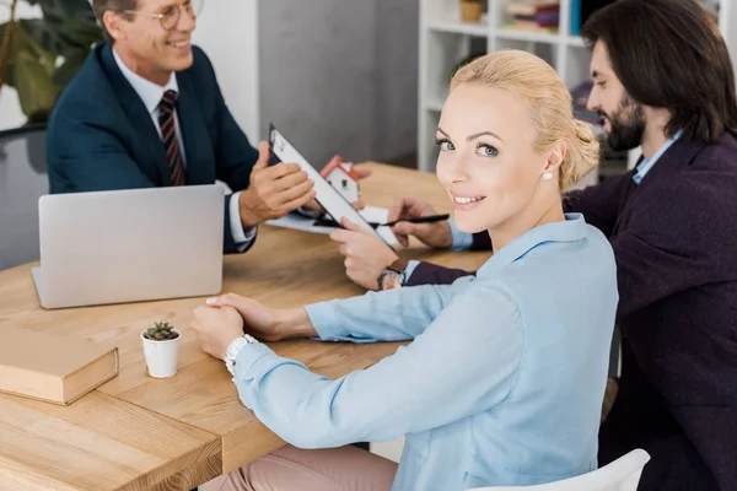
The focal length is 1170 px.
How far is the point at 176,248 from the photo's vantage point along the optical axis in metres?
2.22

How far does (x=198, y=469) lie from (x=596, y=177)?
3.03 meters

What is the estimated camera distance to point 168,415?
1748 millimetres

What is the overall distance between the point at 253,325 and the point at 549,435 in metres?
0.60

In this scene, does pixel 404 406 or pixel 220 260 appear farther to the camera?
pixel 220 260

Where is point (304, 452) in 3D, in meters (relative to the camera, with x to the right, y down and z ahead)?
(-0.11, 0.36, 2.06)

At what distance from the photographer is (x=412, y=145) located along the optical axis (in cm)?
617

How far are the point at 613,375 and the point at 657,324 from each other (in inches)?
28.1

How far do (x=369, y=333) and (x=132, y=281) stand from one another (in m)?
0.48

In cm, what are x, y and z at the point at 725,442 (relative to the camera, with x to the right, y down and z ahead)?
(66, 36, 216)

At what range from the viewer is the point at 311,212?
2.81 meters

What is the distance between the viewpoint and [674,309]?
7.34ft

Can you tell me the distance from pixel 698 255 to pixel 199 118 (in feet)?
4.40

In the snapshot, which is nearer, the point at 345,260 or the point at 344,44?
the point at 345,260

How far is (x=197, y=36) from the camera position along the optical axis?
16.6 ft

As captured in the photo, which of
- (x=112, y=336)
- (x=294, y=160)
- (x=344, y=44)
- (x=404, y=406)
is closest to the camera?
(x=404, y=406)

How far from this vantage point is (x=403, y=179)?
3.19 metres

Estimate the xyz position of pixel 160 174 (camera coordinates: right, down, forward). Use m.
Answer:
(-0.50, -0.17, 2.81)

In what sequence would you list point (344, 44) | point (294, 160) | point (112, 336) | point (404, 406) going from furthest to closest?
point (344, 44) > point (294, 160) > point (112, 336) > point (404, 406)

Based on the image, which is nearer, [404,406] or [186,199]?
[404,406]

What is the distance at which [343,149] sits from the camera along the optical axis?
5.70 meters

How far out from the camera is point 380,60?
5.76m

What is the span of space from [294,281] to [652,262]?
2.35ft
